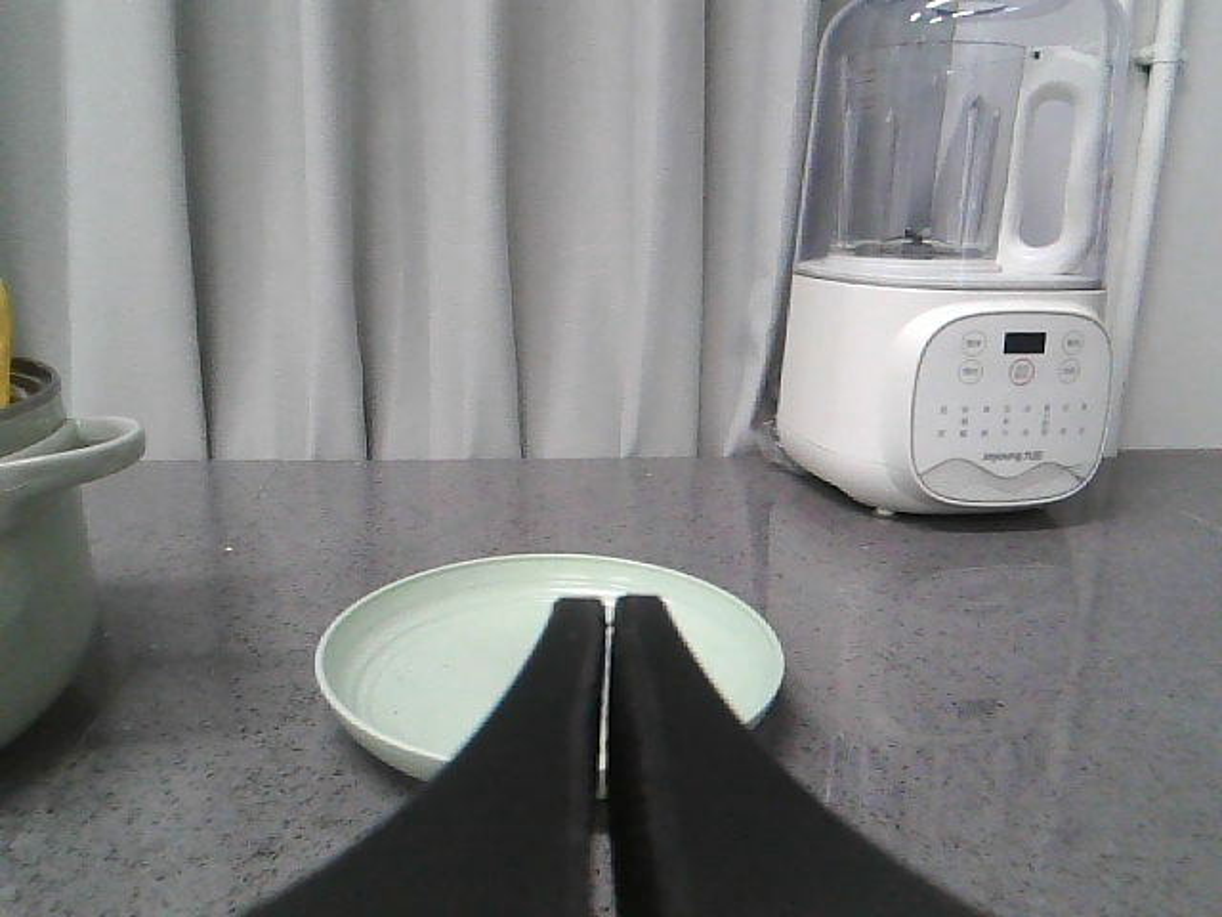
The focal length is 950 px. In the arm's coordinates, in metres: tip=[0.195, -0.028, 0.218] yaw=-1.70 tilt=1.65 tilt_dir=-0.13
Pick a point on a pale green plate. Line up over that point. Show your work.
Pale green plate: at (474, 646)
Going straight down, the gripper lands: below the image
Gap right in the image ≈ -0.057 m
Gap up in the image ≈ 0.301 m
Image right, in the arm's axes = (cos(yaw), sin(yaw)) = (cos(-1.70), sin(-1.70)) = (-0.129, -0.992)
Image up, in the arm's axes = (-sin(yaw), cos(yaw)) = (0.992, -0.129)
Move = gap right × image right + gap up × image up = -0.057 × (-0.129, -0.992) + 0.301 × (0.992, -0.129) = (0.306, 0.018) m
Goal = tip + move = (0.195, -0.028) + (0.306, 0.018) = (0.501, -0.010) m
Distance to move = √(0.306² + 0.018²) = 0.307 m
Lined up before moving (within 0.02 m)? 0.307 ≥ 0.02, so no
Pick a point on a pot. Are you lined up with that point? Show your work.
Pot: at (41, 554)
Going straight down, the gripper lands: below the image
Gap right in the image ≈ -0.207 m
Gap up in the image ≈ 0.223 m
Image right, in the arm's axes = (cos(yaw), sin(yaw)) = (cos(-1.70), sin(-1.70)) = (-0.129, -0.992)
Image up, in the arm's axes = (-sin(yaw), cos(yaw)) = (0.992, -0.129)
Move = gap right × image right + gap up × image up = -0.207 × (-0.129, -0.992) + 0.223 × (0.992, -0.129) = (0.248, 0.177) m
Goal = tip + move = (0.195, -0.028) + (0.248, 0.177) = (0.443, 0.149) m
Distance to move = √(0.248² + 0.177²) = 0.305 m
Lined up (within 0.02 m)? 0.305 ≥ 0.02, so no
